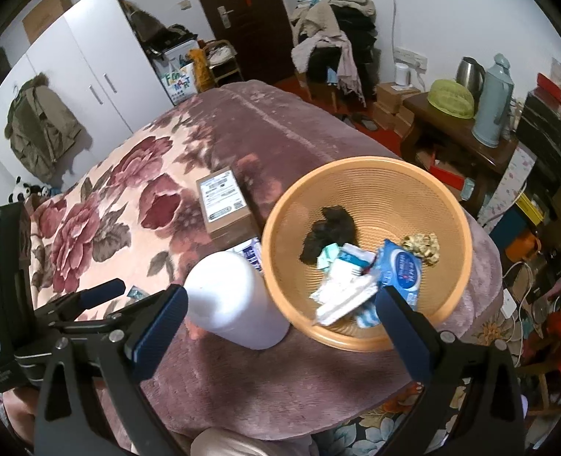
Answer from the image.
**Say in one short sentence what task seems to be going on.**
The gripper seems to be sorting small household items into or out of a round tub on a bed.

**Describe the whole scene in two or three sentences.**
A gripper with dark fingers reaches over a bed with a brown and floral covering. On the bed are a round tan tub holding packets and crumpled fabric items, a white roll and a small cardboard box. Around the bed are white cabinet doors, hanging clothes and a cluttered wooden table with bottles and a green container.

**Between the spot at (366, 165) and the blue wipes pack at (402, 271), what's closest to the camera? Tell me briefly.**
the blue wipes pack

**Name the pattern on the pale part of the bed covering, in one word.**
Floral

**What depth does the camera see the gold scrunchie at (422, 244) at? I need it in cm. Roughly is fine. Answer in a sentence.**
It's 27 centimetres away.

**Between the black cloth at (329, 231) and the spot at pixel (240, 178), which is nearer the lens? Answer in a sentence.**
The black cloth at (329, 231) is closest.

